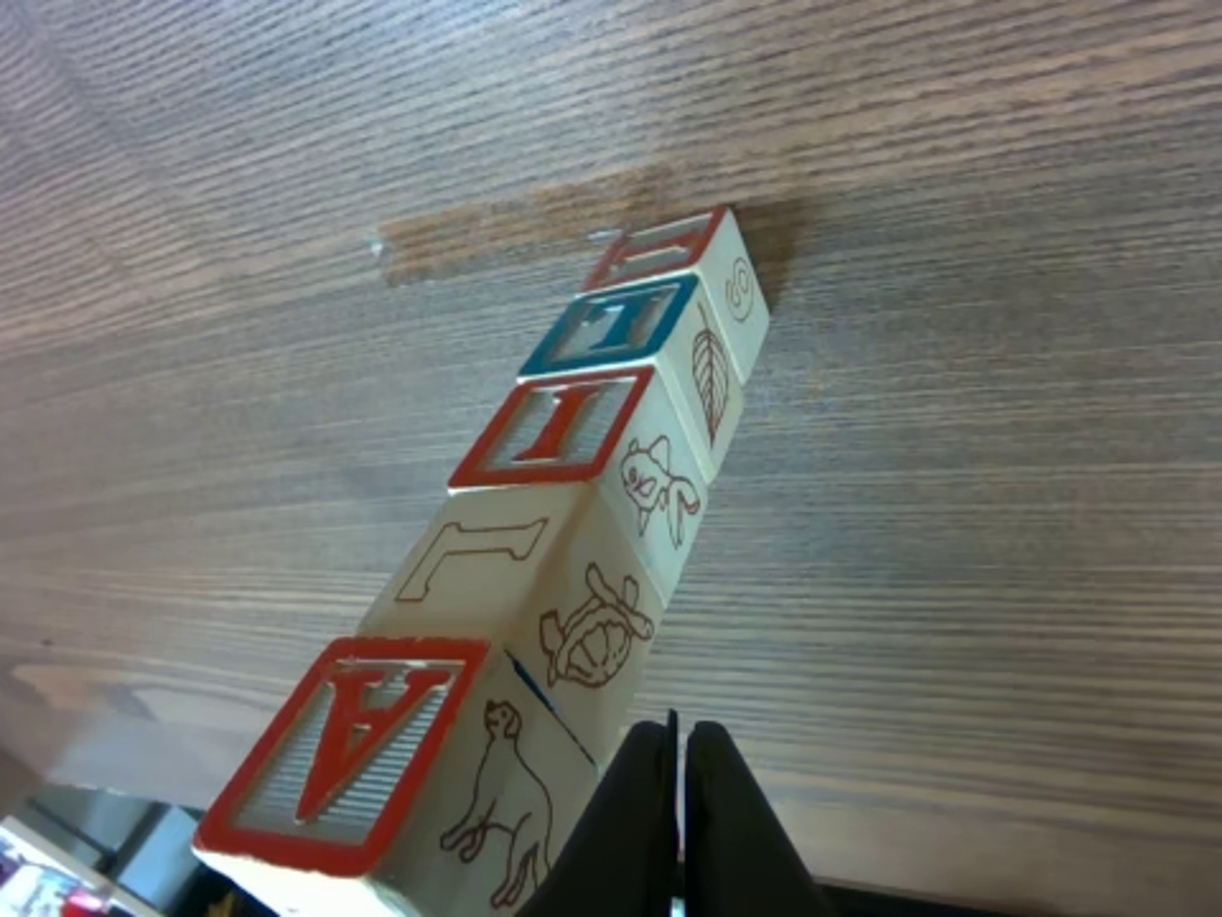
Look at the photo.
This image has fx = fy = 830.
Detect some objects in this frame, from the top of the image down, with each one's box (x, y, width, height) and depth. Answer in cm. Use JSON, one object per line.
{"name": "wooden alphabet block", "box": [583, 206, 186, 179], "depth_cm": 17.0}
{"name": "wooden alphabet block", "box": [519, 273, 224, 208], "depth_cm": 14.9}
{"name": "wooden alphabet block", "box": [451, 367, 257, 234], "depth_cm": 12.8}
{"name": "wooden alphabet block", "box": [359, 484, 305, 280], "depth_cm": 10.8}
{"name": "wooden alphabet block", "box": [193, 637, 405, 280], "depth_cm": 8.5}

